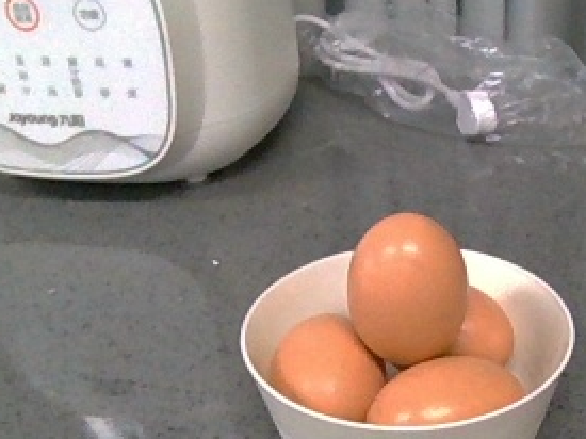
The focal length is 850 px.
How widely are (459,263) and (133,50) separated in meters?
0.256

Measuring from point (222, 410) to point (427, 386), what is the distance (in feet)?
0.331

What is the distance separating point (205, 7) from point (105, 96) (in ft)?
0.239

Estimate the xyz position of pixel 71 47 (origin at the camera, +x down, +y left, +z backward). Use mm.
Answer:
(-89, 115, -482)

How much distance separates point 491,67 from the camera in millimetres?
586

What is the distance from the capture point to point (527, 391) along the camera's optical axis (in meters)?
0.309

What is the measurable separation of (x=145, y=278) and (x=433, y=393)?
0.708 feet

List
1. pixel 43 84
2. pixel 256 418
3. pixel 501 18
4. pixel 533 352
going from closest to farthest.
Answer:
pixel 533 352
pixel 256 418
pixel 43 84
pixel 501 18

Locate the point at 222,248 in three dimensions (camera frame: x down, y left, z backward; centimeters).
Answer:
(1.6, 3.7, -47.2)

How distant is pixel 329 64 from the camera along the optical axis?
710 mm

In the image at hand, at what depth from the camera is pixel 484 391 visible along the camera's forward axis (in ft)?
0.886

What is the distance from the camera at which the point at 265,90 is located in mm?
549

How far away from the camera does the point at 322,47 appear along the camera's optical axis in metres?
0.718

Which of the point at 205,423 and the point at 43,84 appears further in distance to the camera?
the point at 43,84

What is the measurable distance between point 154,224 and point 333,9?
1.052 ft

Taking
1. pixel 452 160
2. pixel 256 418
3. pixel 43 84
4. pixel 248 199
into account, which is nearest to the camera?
pixel 256 418

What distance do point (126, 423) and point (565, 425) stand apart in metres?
0.171

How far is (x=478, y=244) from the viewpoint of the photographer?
1.500ft

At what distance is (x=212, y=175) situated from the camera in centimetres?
56.9

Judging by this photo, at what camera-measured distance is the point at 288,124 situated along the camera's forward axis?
0.650 meters

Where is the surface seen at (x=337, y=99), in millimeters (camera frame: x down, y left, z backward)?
(-97, -38, -704)

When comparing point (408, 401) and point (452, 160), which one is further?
point (452, 160)

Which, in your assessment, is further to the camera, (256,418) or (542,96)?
(542,96)
